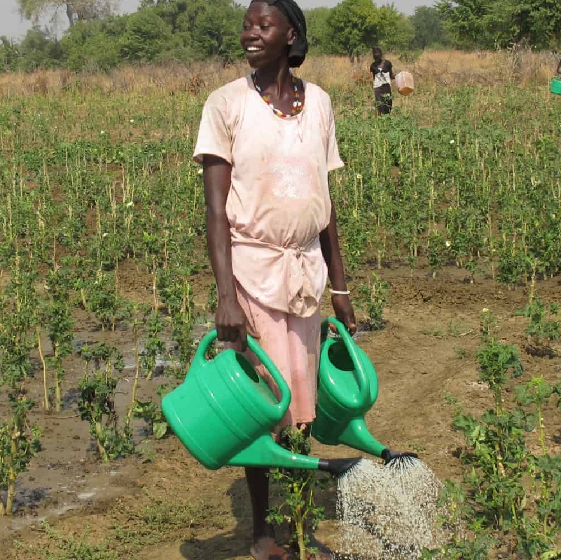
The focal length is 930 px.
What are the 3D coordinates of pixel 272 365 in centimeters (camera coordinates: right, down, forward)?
(-2, 25, 268)

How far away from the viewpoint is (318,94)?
2903 millimetres

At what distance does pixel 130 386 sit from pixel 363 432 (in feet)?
8.04

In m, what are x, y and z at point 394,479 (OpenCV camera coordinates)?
(0.36, 0.62, 2.94)

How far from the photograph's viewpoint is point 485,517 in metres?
3.22

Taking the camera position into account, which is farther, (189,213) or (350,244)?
(189,213)

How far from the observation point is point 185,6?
40958mm

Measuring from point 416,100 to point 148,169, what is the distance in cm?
589

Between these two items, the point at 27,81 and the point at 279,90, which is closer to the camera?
the point at 279,90

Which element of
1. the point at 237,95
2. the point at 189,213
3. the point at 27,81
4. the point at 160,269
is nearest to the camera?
the point at 237,95

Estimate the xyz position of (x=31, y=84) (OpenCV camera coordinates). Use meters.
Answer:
(-5.14, -4.05, 19.15)

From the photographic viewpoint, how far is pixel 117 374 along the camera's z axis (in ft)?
17.4

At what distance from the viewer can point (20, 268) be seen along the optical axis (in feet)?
21.5

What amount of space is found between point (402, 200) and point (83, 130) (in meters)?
6.46

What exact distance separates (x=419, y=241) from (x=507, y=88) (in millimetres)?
8202

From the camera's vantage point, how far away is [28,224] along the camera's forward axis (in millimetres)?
7733

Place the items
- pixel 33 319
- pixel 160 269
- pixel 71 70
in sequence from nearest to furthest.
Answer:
pixel 33 319 → pixel 160 269 → pixel 71 70

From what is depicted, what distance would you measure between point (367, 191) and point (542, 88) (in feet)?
24.5

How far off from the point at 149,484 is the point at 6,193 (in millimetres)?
6293

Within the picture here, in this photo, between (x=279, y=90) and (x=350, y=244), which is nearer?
(x=279, y=90)

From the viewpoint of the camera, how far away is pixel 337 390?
9.60 feet

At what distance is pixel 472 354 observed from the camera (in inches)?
210

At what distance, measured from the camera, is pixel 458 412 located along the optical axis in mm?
3310
